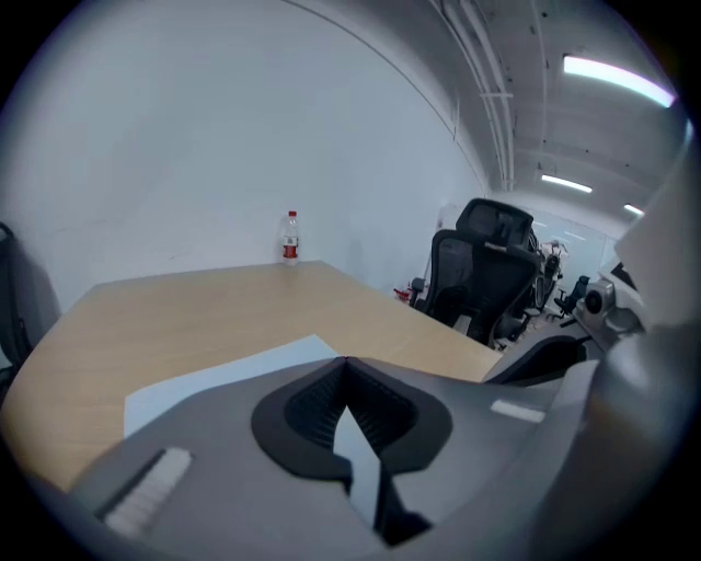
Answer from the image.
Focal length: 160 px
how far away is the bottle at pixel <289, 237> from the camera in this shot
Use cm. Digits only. 63.8
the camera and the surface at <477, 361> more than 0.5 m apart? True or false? false
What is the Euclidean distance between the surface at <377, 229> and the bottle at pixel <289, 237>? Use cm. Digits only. 58.1
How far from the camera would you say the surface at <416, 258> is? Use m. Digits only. 1.458
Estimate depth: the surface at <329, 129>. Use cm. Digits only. 60.4
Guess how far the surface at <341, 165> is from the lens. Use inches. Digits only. 28.1
